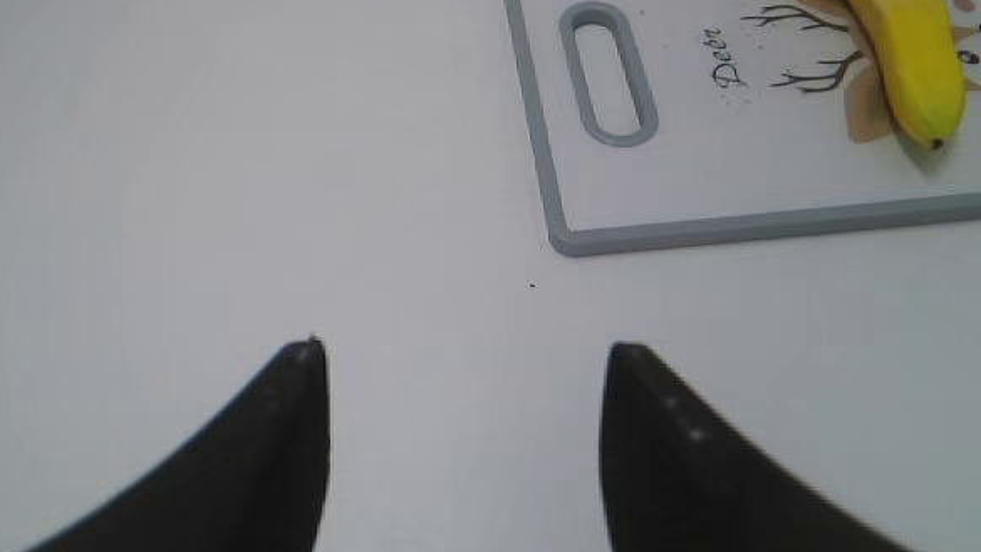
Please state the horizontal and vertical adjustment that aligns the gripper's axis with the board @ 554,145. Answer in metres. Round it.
right by 0.05 metres, then down by 0.06 metres
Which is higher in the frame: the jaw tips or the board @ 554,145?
the board @ 554,145
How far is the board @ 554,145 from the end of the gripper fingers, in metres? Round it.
0.32 metres
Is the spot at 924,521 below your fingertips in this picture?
yes
